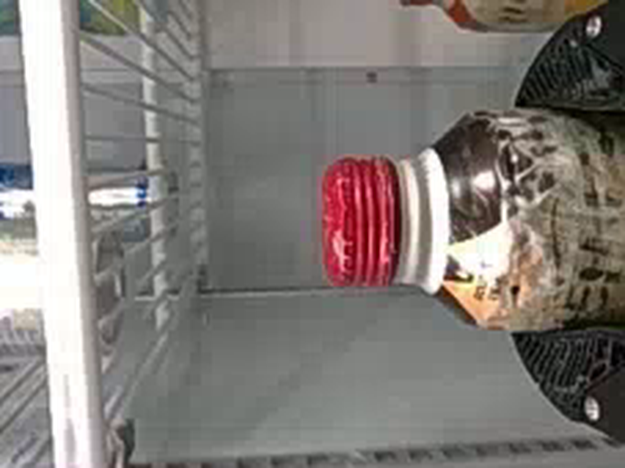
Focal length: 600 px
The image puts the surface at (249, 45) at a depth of 49.9 cm.
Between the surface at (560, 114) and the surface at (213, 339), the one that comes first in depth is the surface at (560, 114).
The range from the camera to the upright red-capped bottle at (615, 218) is 14.0 cm.
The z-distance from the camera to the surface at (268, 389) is 31.6 cm.
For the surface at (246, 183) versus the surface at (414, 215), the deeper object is the surface at (246, 183).
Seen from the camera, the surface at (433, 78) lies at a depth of 52.5 cm.
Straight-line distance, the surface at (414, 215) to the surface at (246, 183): 38.8 cm.
